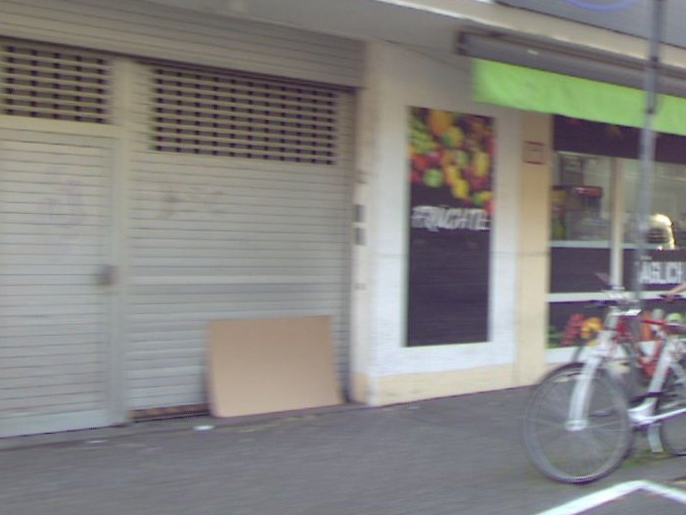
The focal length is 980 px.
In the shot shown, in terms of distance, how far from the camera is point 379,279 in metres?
8.32

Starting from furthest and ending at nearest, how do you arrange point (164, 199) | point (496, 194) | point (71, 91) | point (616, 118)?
1. point (496, 194)
2. point (616, 118)
3. point (164, 199)
4. point (71, 91)

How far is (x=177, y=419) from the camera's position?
7.62 m

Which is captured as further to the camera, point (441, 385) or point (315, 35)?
point (441, 385)

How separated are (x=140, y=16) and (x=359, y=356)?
315 centimetres

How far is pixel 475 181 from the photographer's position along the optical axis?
29.1ft

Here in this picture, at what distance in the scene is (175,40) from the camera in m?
7.47

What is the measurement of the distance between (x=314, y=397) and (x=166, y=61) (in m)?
2.84

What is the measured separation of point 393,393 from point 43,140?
133 inches

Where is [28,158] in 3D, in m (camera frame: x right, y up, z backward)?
(-2.13, 0.65, -7.13)

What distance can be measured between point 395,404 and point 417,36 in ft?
9.79

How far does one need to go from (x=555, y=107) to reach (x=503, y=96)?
1.89ft

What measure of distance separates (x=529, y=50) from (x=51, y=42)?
3.55 meters

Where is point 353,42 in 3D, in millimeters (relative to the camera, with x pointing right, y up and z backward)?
(108, 1744, -8327)

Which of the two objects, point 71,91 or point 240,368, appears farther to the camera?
point 240,368

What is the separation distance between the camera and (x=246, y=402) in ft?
26.2

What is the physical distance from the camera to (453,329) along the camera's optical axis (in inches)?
344

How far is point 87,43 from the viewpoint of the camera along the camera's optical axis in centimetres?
714

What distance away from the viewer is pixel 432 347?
8619 mm

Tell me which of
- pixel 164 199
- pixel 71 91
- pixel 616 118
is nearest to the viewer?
pixel 71 91

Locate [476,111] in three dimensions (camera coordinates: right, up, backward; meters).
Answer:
(1.22, 1.28, -8.85)

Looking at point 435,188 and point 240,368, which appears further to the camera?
point 435,188

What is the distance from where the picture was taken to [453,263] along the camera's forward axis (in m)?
8.73
